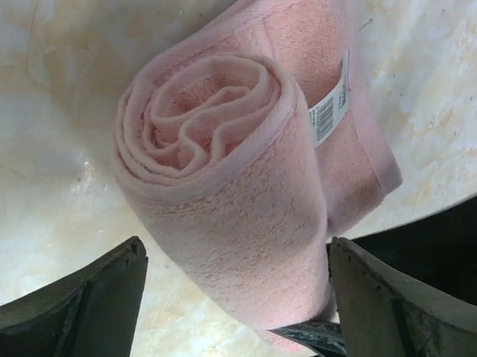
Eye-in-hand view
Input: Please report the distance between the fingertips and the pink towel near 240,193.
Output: 3.2 cm
